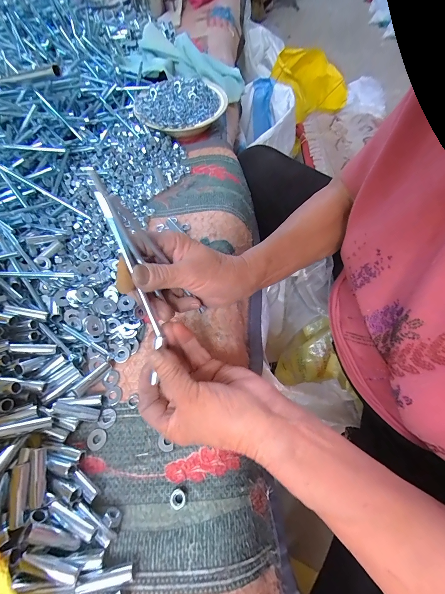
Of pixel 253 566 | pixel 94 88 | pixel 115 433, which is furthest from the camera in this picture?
pixel 94 88

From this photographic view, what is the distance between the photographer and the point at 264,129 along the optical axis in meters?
0.90

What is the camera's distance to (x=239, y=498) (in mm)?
242

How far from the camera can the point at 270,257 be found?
304 millimetres

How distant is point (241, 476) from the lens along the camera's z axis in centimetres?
25.4

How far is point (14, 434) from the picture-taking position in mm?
241

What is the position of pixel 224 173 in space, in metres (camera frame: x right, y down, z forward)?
(0.003, -0.203, 0.453)

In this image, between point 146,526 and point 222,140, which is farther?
point 222,140

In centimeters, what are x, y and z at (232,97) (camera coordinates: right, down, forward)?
(2.2, -42.8, 59.2)

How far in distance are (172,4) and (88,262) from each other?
1001 millimetres

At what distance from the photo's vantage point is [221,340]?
0.31 meters

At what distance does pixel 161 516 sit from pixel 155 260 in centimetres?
22.3

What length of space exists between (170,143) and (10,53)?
1.157ft

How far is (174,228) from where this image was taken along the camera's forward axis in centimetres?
40.2

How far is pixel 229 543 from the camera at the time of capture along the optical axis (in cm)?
22.1

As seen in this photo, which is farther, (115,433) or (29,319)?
(29,319)

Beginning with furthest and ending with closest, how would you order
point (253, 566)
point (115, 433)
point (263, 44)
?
1. point (263, 44)
2. point (115, 433)
3. point (253, 566)

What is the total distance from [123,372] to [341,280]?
308 millimetres

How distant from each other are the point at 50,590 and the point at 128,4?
1.27m

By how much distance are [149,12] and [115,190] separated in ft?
2.56

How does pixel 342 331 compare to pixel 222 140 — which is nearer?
pixel 342 331

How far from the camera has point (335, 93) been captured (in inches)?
37.45

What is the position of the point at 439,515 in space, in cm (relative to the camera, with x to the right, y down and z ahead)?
(15.2, 15.2, 19.2)
